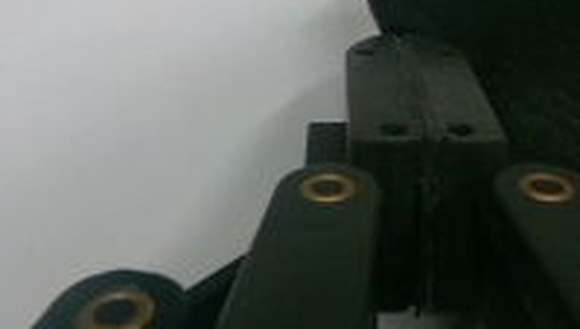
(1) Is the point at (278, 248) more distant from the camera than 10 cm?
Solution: No.
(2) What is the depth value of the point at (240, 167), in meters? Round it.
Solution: 0.12 m.
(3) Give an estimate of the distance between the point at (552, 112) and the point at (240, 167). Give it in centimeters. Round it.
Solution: 6 cm.
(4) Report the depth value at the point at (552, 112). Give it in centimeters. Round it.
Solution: 10 cm.
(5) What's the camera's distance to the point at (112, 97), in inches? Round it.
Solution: 5 in.
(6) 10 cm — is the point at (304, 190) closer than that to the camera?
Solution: Yes.
